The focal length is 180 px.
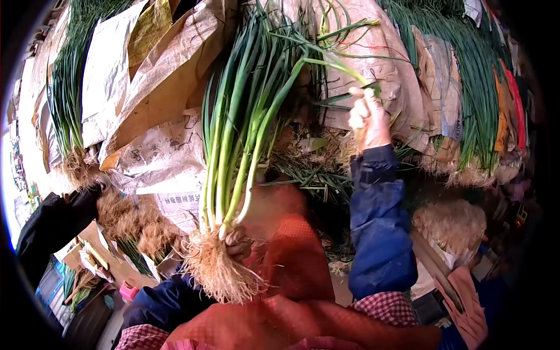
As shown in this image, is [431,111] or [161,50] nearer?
[161,50]

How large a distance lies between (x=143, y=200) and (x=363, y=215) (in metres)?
1.463

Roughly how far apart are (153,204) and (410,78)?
164.1cm

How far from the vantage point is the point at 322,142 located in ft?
1.703

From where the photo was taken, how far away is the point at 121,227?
0.886m

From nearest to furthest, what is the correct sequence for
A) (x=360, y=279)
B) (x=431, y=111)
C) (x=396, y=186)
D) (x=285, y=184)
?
(x=360, y=279) → (x=396, y=186) → (x=431, y=111) → (x=285, y=184)

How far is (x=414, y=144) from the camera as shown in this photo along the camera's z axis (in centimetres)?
46.3

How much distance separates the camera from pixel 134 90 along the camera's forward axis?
0.873 feet

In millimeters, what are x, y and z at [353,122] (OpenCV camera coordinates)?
(146, -79, 305)

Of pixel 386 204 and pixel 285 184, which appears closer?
pixel 386 204

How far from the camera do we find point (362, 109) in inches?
11.20

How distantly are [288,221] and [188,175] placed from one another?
0.340 meters

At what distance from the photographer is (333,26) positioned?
41.8cm

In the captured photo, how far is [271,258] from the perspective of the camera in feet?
1.235

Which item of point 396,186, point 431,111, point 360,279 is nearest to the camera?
point 360,279

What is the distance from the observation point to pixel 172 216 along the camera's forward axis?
3.707 feet

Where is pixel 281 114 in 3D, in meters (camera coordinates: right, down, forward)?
(0.018, -0.153, 0.529)

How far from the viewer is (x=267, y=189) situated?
0.782m

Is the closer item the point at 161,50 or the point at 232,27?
the point at 161,50

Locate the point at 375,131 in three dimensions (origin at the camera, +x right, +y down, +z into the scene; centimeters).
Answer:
(17.0, -5.7, 26.7)

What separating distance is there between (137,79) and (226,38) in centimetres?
30.3

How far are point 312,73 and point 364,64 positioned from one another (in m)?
0.158

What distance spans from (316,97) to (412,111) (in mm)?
334
